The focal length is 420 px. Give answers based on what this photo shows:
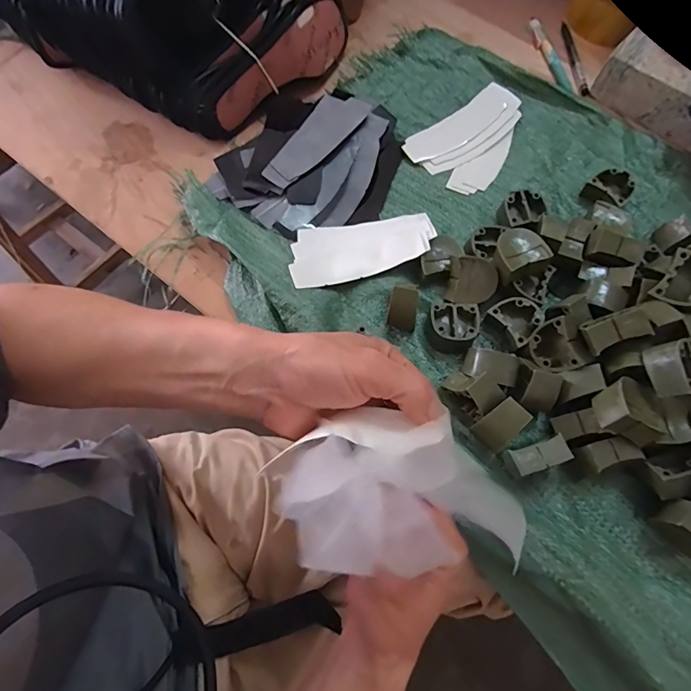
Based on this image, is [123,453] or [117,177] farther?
[117,177]

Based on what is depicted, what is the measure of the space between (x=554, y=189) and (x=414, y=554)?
1.368 feet

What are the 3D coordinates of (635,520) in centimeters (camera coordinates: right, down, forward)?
(23.6, 14.3, 34.6)

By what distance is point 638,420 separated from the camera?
12.40 inches

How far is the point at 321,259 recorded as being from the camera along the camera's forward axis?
1.361 feet

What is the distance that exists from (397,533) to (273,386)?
0.367 ft

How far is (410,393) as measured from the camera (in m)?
0.255

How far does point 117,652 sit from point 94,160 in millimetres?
486

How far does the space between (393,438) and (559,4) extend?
663mm

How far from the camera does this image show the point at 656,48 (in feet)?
1.554

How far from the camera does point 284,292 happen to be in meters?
0.390

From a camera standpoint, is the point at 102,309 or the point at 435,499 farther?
the point at 102,309

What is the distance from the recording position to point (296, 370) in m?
0.257

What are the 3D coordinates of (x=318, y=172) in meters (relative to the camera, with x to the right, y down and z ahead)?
(-0.028, -0.179, 0.441)

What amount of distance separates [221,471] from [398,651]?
0.785 feet

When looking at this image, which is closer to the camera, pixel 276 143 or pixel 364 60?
pixel 276 143

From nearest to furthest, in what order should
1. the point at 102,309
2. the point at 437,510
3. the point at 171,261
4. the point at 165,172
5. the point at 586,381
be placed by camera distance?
the point at 437,510, the point at 102,309, the point at 586,381, the point at 171,261, the point at 165,172

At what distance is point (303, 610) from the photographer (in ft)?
1.192

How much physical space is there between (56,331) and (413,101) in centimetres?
45.8

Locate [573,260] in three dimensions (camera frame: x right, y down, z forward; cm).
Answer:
(21.3, -7.9, 39.9)

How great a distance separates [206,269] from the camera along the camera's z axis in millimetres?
440

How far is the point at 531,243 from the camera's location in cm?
38.7

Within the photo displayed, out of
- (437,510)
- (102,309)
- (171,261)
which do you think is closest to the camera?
(437,510)
